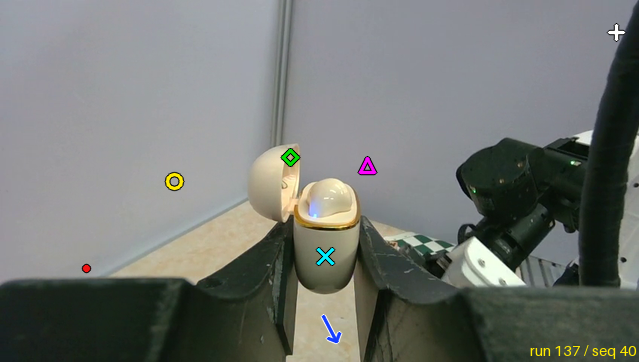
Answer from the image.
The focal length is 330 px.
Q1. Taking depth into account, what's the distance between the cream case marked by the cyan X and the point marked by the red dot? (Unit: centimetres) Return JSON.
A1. {"result_cm": 64.7}

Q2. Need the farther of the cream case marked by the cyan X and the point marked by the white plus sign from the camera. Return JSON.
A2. {"result": "point marked by the white plus sign"}

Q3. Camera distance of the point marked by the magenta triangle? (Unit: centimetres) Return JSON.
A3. {"result_cm": 92.5}

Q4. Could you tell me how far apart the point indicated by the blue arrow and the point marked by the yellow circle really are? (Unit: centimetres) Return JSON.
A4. {"result_cm": 47.3}

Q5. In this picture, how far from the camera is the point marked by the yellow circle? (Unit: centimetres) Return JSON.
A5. {"result_cm": 70.9}

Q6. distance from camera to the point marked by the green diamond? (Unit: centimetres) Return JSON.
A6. {"result_cm": 12.4}

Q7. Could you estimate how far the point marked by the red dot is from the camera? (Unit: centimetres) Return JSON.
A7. {"result_cm": 57.3}

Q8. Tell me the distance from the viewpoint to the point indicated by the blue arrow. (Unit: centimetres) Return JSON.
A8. {"result_cm": 50.8}

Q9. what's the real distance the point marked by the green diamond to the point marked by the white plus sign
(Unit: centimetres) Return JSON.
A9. {"result_cm": 81.7}

